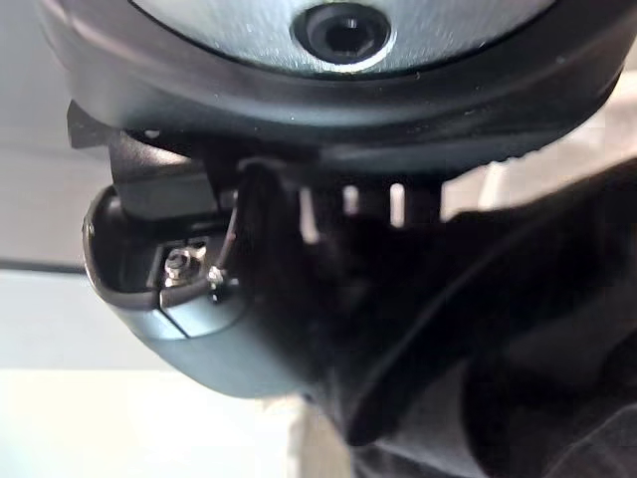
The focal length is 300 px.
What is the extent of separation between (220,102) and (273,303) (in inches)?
1.62

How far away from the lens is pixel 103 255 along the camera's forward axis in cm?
6.0

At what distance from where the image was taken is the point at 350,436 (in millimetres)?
75

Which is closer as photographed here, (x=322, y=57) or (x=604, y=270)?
(x=322, y=57)

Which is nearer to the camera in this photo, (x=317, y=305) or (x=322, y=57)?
(x=322, y=57)

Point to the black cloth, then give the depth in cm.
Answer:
(518, 329), 7.4 cm

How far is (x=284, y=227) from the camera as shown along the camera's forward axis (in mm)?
71

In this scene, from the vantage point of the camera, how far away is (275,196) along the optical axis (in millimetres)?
68

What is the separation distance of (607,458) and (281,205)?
8.4 centimetres

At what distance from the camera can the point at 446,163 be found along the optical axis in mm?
65

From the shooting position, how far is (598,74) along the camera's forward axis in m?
0.053

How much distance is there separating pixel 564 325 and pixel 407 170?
5.4 cm

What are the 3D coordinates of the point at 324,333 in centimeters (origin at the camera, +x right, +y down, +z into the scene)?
(0.0, 2.4, 8.0)

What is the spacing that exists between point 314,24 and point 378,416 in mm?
85

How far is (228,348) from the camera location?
6.4cm

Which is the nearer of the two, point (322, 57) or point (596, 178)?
point (322, 57)

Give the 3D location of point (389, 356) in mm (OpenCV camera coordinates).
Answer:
(17, 29, 78)

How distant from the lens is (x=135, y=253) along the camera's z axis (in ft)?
0.200
